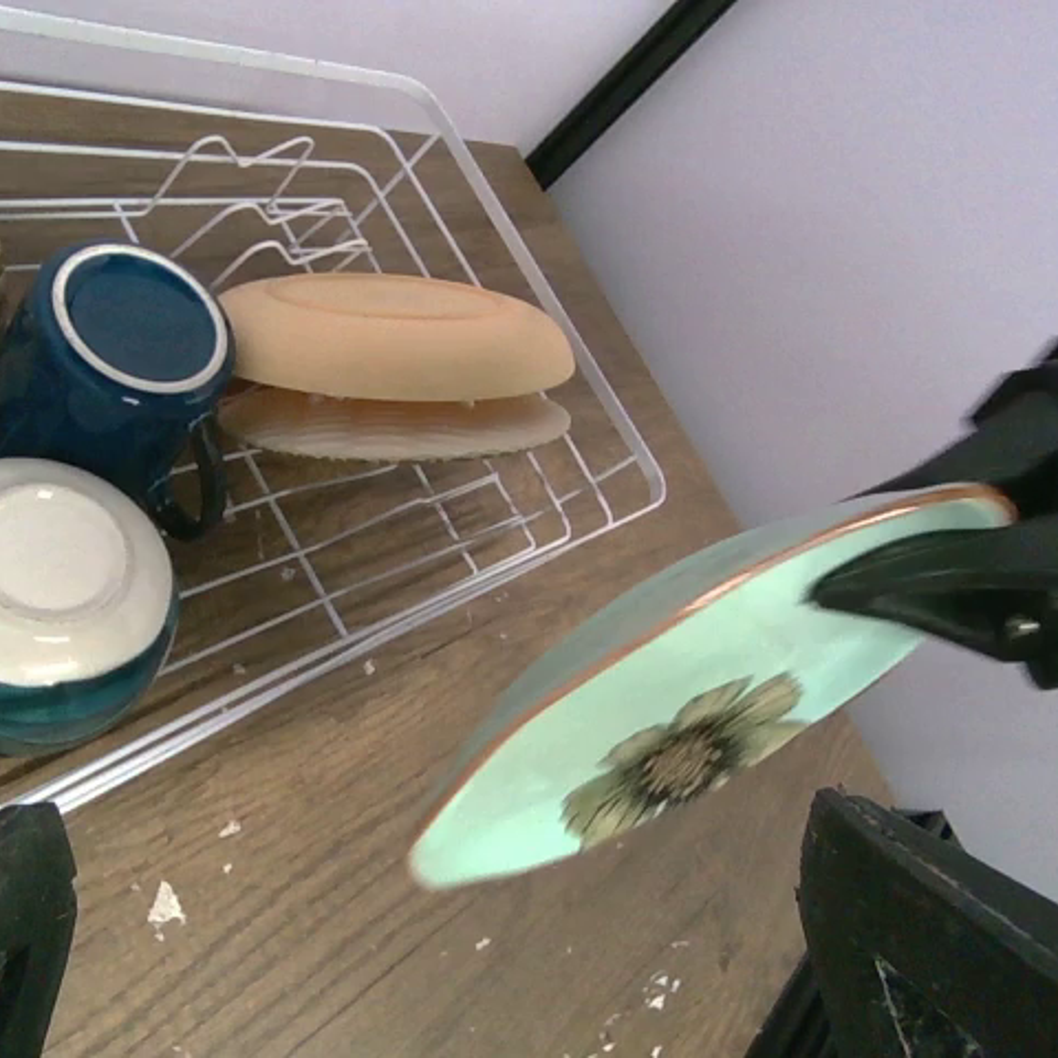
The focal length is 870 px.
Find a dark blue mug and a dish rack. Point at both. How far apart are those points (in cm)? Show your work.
Dark blue mug: pixel (115, 353), depth ≈ 32.9 cm
Dish rack: pixel (329, 560), depth ≈ 48.1 cm
Difference across the image ≈ 10.5 cm
Depth difference = 48.1 - 32.9 = 15.2 cm
Straight-line distance = sqrt(difference across the image^2 + depth difference^2) = sqrt(10.5^2 + 15.2^2) = 18.5 cm
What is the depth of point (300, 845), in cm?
39.9
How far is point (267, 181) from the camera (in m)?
0.588
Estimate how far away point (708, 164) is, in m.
0.787
